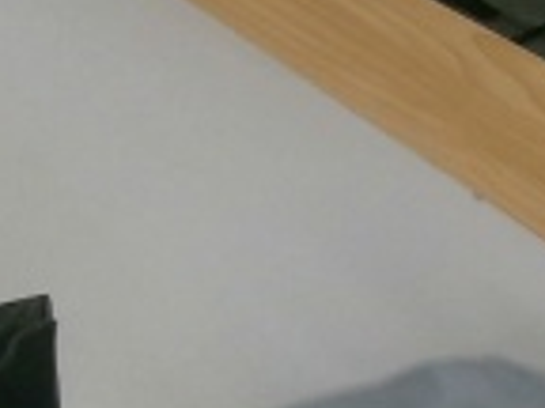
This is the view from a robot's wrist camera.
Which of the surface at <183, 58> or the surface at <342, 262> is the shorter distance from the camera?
surface at <342, 262>

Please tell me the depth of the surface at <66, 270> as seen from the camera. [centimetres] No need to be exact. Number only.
29

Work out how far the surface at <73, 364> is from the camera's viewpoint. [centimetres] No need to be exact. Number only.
26

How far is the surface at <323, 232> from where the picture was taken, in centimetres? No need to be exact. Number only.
29

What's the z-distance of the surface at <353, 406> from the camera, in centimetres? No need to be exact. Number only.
17

